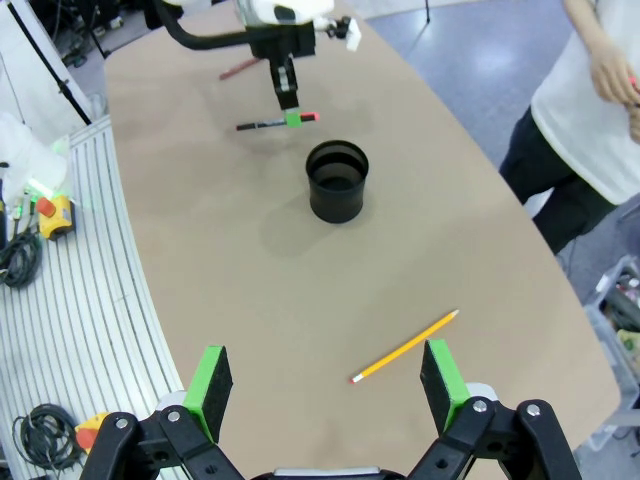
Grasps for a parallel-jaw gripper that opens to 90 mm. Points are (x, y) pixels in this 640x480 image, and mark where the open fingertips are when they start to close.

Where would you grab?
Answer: [[305, 184], [368, 185]]

